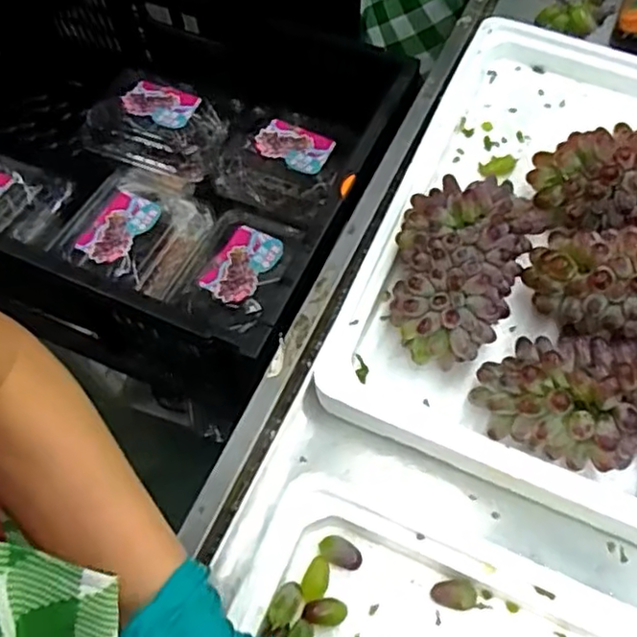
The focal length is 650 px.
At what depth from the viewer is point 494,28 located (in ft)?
2.253

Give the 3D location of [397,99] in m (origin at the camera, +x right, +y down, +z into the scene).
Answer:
(0.087, -0.241, 0.682)

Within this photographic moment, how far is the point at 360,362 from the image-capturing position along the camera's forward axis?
21.44 inches

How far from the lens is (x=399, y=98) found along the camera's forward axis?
68.3 cm

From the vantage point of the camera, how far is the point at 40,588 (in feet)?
0.888

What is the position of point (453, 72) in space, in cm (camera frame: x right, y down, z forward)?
(14.7, -26.8, 66.8)

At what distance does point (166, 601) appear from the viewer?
1.068ft

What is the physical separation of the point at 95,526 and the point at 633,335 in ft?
1.289

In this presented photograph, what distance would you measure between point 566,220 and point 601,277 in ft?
0.326

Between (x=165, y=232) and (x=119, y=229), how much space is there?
0.168 ft

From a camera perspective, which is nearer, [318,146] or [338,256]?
[338,256]

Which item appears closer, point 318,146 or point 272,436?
point 272,436

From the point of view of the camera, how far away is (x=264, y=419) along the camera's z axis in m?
0.538

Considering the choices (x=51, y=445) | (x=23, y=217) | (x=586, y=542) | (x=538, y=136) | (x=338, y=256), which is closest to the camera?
(x=51, y=445)

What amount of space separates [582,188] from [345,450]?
30.3cm

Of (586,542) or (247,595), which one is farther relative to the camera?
(586,542)

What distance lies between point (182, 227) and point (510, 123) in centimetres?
41.5

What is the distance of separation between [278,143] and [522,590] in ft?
1.884

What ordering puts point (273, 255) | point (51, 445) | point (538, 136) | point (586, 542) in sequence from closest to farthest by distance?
point (51, 445) → point (586, 542) → point (538, 136) → point (273, 255)

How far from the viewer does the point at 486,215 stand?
1.687ft

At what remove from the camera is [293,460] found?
1.779ft

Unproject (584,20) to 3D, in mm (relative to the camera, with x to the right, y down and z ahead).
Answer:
(318, -356, 719)

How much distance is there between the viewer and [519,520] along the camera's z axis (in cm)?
51.2
